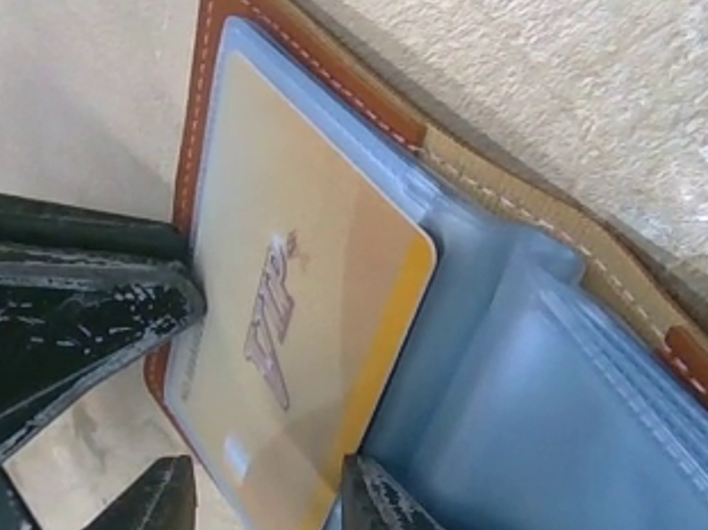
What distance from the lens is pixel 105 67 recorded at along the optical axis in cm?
20.4

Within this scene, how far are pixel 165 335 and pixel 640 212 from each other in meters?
0.094

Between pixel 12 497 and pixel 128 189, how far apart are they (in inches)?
6.64

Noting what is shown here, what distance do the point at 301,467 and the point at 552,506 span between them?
59 mm

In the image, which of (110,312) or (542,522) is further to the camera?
(110,312)

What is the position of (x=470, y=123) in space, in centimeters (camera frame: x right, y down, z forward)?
(1.6, -1.9, 12.9)

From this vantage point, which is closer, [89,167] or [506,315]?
[506,315]

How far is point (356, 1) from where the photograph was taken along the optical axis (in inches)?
5.56

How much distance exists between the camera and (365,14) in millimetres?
140

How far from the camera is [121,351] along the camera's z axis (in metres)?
0.168

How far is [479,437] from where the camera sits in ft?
0.389

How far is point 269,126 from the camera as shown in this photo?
0.480 feet

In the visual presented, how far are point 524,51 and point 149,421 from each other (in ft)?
0.464

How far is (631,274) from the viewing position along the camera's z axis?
4.23 inches

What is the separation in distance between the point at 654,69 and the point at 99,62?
0.137 metres

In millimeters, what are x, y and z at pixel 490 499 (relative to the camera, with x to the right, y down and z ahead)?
(18, 31, 118)

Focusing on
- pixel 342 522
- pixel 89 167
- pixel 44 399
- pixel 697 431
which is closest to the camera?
pixel 697 431

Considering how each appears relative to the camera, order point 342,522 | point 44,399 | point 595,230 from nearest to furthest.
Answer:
point 595,230 → point 342,522 → point 44,399

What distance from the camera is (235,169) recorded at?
0.157m

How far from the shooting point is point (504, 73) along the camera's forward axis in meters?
0.123

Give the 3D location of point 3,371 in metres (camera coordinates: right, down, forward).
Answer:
(-0.066, 0.020, 0.163)

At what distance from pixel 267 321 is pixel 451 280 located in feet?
0.158

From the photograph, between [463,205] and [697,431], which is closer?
[697,431]
